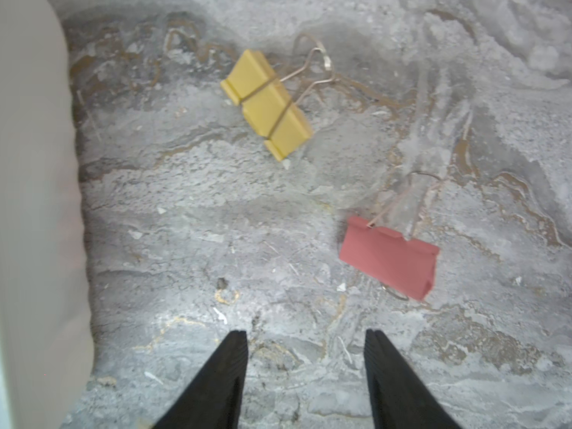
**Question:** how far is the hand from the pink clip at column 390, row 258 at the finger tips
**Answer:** 6.3 centimetres

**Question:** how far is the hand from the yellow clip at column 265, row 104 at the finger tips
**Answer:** 10.8 centimetres

